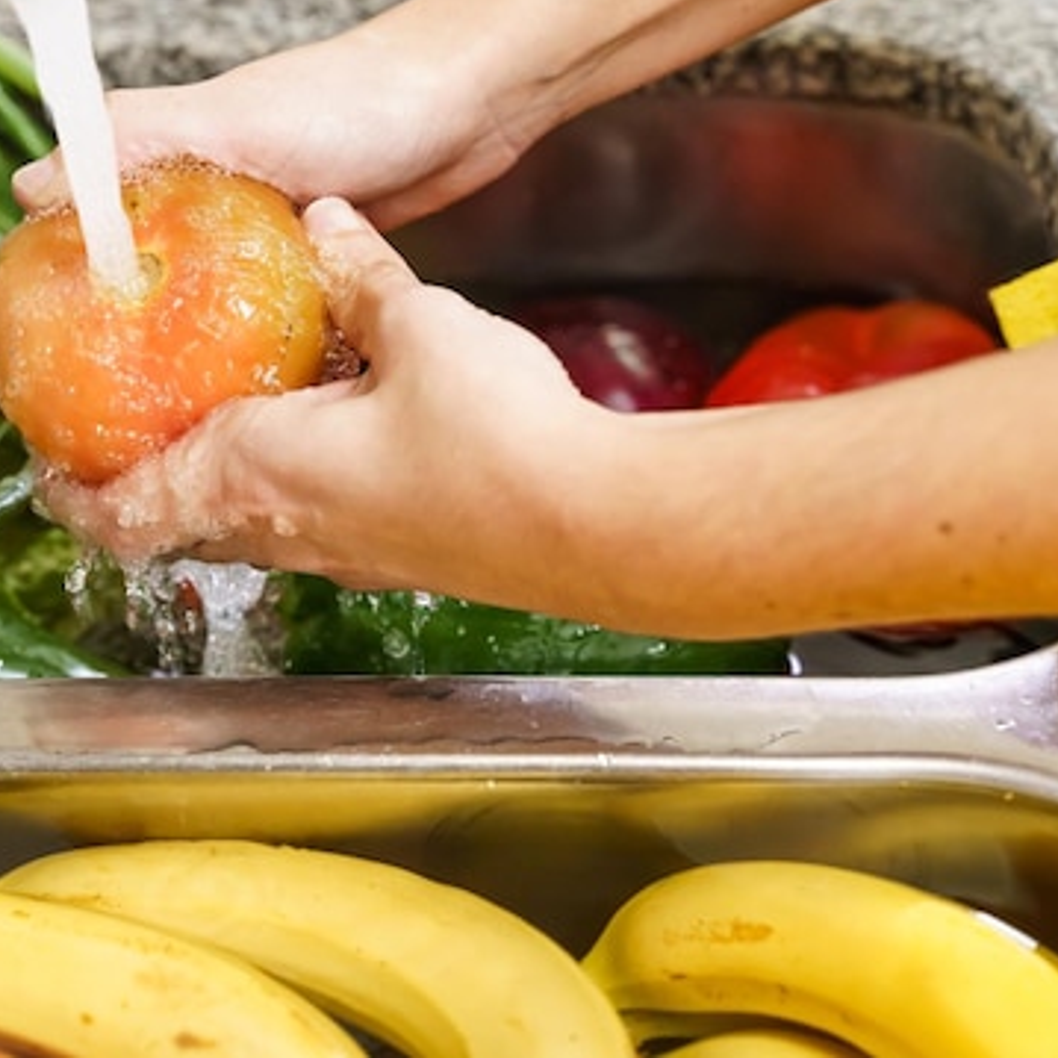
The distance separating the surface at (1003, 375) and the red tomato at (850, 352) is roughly 28 centimeters.
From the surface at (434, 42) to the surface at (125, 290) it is 13 centimeters.
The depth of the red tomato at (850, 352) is 86 centimeters.
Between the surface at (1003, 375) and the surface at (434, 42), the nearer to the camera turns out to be the surface at (1003, 375).
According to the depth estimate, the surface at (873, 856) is 68 centimeters from the camera.
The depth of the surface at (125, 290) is 68 centimeters.
